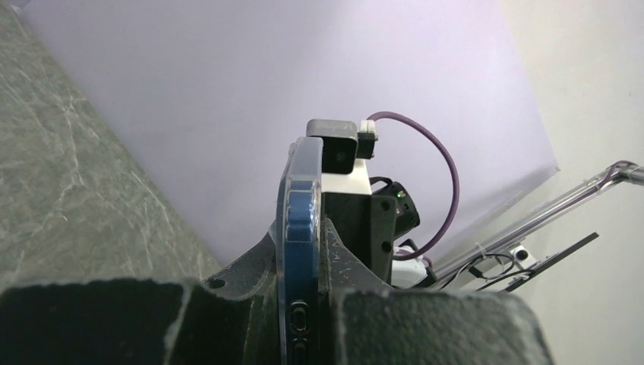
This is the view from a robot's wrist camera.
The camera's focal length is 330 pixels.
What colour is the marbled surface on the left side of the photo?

The marbled surface is grey with a greenish tint.

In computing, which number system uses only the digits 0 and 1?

The binary number system uses only 0 and 1.

What's the 3D distance point (x=619, y=249) to the spot located at (x=303, y=220)? A rough figure will do.

~135cm.

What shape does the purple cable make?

A curved arc

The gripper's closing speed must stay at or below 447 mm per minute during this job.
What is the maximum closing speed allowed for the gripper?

447 mm per minute

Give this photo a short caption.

Gripper holding a slim blue object

What's the z-distance of the spot located at (x=303, y=220) from the camera? A rough figure will do.

~8cm.

